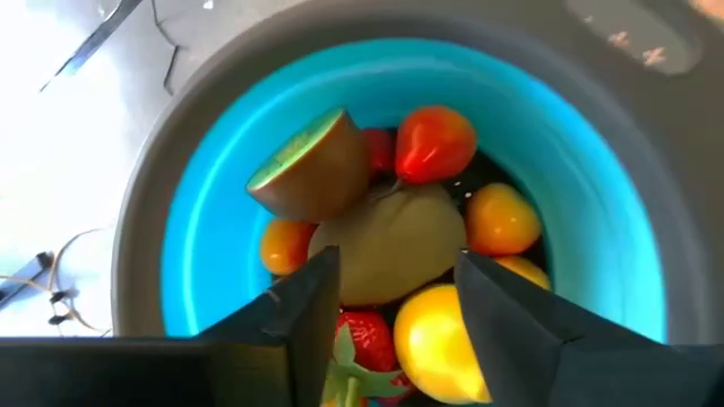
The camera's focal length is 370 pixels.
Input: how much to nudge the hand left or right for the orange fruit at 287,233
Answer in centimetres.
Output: 4.7 cm left, roughly.
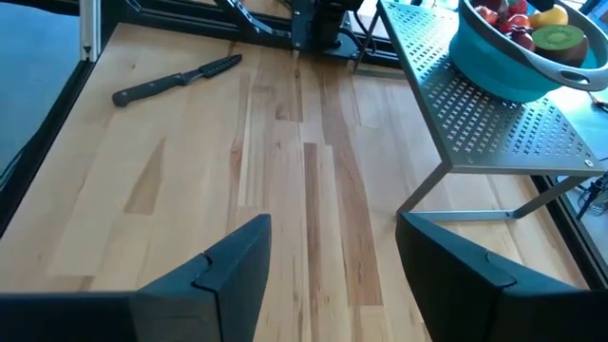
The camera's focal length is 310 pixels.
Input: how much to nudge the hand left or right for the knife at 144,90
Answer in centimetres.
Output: 25.0 cm left, roughly.
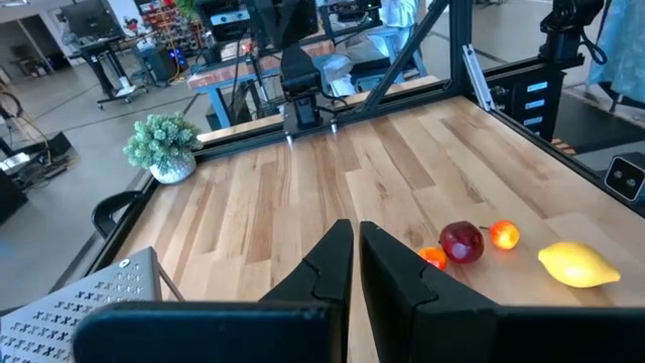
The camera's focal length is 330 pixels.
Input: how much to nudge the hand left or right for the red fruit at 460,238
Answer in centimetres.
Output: 13.8 cm right, roughly.
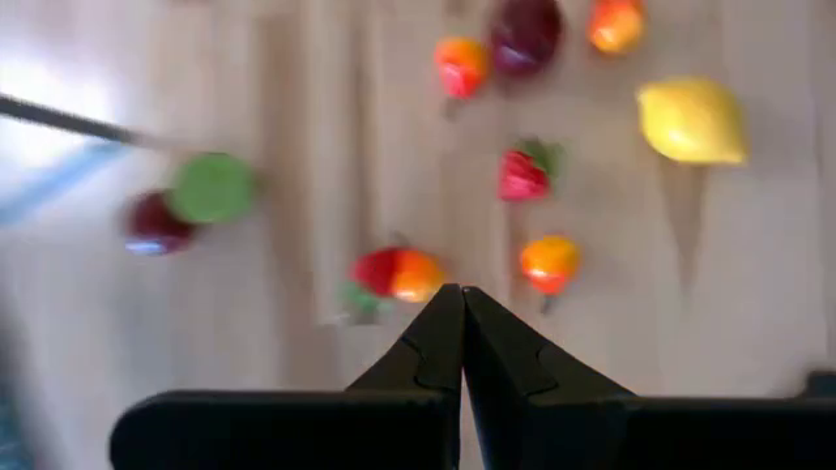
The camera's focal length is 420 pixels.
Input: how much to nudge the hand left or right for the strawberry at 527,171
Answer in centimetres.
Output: 5.0 cm right, roughly.
